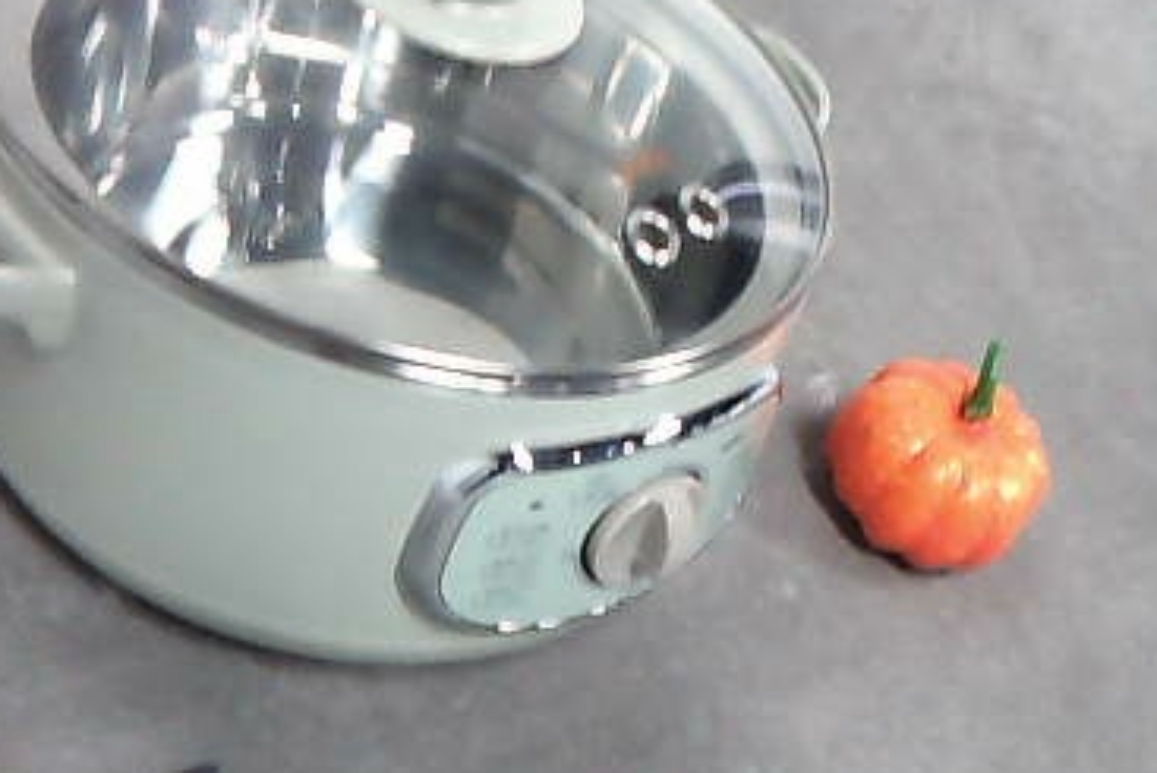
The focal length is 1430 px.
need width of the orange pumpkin 0.079 metres.
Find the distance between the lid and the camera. 0.442 metres.
